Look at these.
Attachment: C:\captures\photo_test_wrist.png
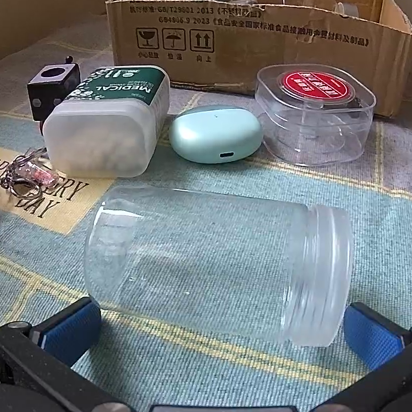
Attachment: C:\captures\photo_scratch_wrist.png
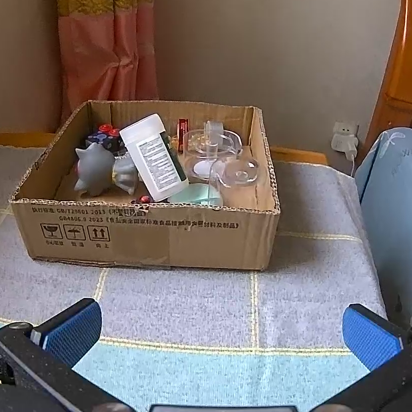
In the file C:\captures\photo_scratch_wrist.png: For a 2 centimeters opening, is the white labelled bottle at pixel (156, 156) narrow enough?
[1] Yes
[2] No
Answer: 2
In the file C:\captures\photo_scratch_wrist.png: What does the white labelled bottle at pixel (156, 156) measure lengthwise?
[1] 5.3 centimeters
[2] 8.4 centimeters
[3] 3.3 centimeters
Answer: 2
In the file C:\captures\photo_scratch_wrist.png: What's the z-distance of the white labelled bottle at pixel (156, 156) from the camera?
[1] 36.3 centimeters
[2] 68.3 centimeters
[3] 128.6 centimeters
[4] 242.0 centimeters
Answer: 1
